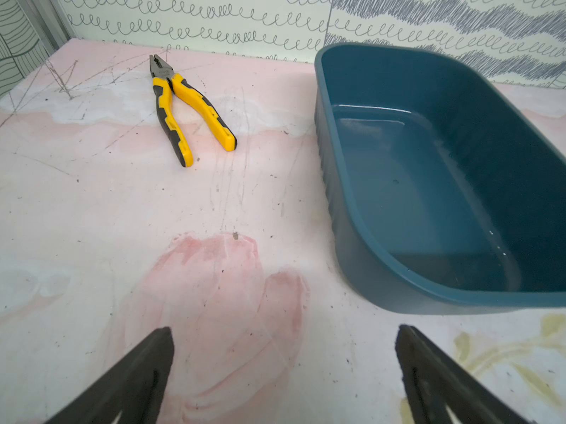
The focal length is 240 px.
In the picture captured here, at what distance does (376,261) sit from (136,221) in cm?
16.8

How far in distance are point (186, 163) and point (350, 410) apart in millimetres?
196

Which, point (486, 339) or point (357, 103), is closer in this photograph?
point (486, 339)

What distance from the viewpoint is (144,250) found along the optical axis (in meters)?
0.17

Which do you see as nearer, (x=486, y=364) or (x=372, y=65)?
(x=486, y=364)

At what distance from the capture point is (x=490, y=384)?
13.8 cm

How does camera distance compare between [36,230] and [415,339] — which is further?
[36,230]

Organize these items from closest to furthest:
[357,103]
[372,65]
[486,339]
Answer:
[486,339]
[372,65]
[357,103]

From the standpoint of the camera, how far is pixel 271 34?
1.127 ft

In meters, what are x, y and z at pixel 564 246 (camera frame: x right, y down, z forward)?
(0.185, 0.021, 0.155)

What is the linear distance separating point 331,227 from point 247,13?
12.28 inches

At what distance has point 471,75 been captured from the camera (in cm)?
22.7

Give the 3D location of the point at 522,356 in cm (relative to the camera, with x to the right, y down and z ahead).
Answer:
(14.8, 8.4, 14.7)

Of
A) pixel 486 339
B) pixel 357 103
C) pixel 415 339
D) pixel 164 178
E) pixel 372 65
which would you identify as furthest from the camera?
pixel 357 103

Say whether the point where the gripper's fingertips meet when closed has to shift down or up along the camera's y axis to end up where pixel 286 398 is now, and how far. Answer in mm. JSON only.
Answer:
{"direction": "down", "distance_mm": 45}

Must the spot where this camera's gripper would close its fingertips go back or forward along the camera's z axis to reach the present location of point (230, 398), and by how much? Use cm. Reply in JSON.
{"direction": "forward", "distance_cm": 3.1}

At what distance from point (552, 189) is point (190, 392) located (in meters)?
0.26

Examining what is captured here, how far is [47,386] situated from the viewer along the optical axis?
12.3 cm

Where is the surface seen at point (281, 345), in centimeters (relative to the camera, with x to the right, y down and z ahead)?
(-0.1, 7.4, 14.2)

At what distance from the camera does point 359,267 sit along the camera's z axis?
132mm

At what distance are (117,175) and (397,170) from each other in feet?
0.83

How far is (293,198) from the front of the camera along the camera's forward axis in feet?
0.66

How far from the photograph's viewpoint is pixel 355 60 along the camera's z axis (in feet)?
0.80

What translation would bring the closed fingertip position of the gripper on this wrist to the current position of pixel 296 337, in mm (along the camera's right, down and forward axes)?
(8, 22, 49)

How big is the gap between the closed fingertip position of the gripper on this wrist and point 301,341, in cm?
5.4

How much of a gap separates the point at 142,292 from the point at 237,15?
1.144 feet

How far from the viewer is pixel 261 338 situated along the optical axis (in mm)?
143
